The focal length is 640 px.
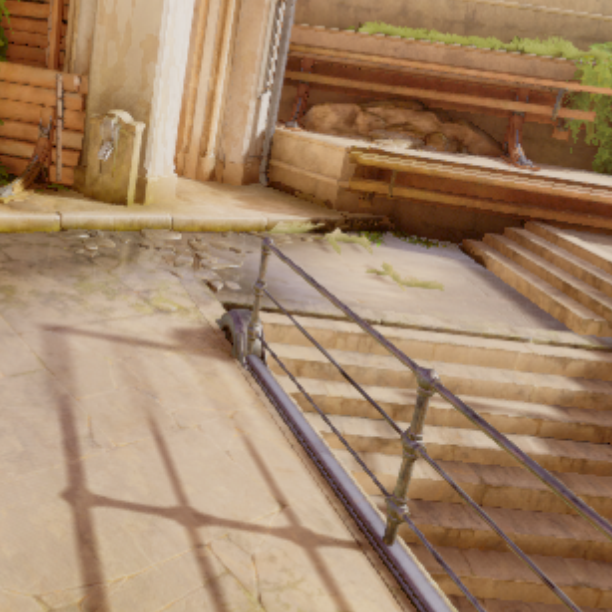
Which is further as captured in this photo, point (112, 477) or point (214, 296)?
point (214, 296)

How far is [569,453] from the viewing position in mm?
6405

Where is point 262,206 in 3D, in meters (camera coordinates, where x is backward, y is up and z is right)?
(-9.75, 1.58, -0.71)

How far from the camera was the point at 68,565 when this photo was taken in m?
3.01

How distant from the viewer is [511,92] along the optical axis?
12.3 meters

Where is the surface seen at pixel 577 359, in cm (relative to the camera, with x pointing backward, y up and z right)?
(-707, -46, 263)

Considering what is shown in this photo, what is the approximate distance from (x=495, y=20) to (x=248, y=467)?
1203 cm

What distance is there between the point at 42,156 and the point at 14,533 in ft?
21.1

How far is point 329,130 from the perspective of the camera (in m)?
11.8

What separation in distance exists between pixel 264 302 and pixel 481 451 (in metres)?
2.35

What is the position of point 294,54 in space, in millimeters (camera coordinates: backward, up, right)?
(-12183, 5020, -253)

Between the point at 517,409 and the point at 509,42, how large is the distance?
30.9ft

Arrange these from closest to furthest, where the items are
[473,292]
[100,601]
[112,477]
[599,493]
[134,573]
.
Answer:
[100,601] < [134,573] < [112,477] < [599,493] < [473,292]

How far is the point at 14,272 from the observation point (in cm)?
593

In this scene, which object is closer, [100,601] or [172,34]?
[100,601]

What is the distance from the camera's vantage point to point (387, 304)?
7304mm

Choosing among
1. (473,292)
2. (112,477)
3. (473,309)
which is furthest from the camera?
(473,292)

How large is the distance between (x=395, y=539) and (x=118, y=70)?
6.79m

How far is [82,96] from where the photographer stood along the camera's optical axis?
8.14m

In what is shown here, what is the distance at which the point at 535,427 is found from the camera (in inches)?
258

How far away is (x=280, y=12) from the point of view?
33.9 feet

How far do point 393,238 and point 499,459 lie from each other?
4.67 m

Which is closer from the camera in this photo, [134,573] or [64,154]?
[134,573]
